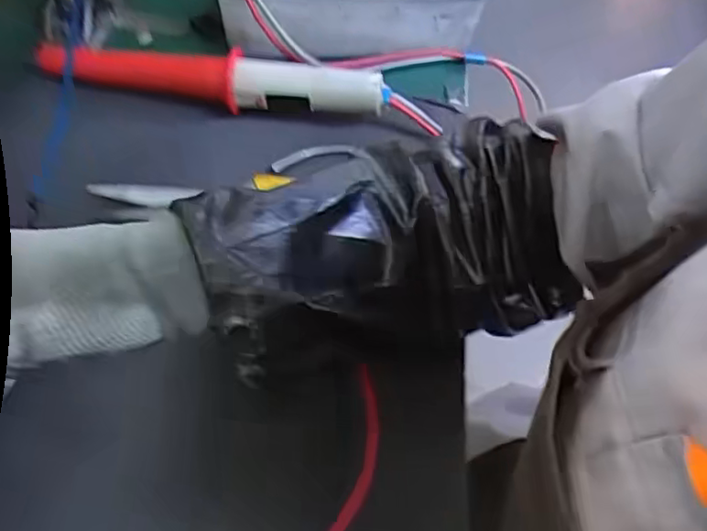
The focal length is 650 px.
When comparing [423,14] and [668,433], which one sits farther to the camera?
[423,14]

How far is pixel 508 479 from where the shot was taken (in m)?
0.354

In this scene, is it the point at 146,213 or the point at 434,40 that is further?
the point at 434,40

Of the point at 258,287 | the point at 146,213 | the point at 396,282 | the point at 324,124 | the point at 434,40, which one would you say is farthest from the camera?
the point at 434,40

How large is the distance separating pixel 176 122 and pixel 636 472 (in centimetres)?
40.1

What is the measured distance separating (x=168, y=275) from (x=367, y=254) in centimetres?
9.5

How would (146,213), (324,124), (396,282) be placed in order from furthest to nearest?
1. (324,124)
2. (146,213)
3. (396,282)

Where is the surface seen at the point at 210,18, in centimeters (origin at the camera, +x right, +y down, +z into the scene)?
(-11.9, -20.5, 54.0)

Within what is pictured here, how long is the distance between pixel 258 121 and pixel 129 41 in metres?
0.164

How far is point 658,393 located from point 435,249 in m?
0.143

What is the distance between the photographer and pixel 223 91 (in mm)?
470

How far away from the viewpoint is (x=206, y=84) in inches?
18.51

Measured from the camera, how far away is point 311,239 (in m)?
0.297

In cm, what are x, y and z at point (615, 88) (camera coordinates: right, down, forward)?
(11.7, -7.9, 29.0)

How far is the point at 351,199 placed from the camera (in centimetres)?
30.0

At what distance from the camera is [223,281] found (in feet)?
0.882

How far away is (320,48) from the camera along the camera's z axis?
0.522m

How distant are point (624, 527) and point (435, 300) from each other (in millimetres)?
162

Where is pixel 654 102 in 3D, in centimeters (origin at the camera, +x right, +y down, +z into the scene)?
(12.1, -6.6, 26.2)

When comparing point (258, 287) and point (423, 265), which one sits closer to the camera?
point (258, 287)

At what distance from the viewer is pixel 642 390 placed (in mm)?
193

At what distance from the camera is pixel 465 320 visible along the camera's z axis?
345 mm

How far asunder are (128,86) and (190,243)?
260mm
